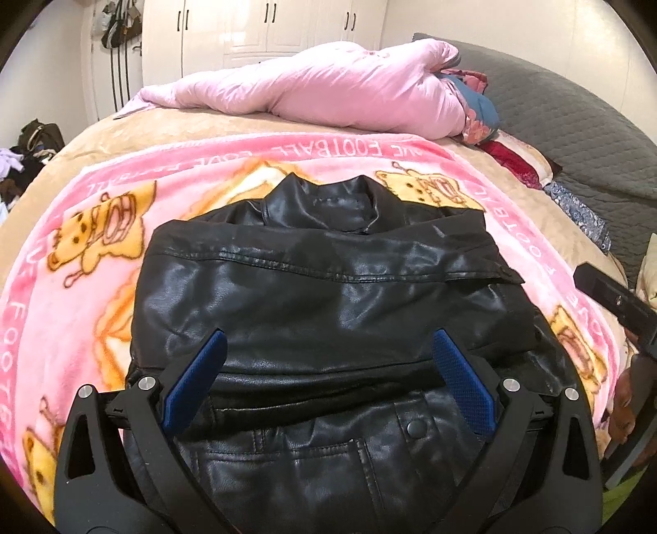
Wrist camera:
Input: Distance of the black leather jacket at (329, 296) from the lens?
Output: Approximately 21.3 centimetres.
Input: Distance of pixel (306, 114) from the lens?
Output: Approximately 68.1 centimetres.
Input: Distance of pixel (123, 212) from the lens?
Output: Approximately 28.8 centimetres.
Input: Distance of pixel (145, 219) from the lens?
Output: Approximately 29.4 centimetres.
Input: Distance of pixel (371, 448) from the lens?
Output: Approximately 14.7 centimetres.
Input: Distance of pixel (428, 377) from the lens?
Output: Approximately 18.0 centimetres.
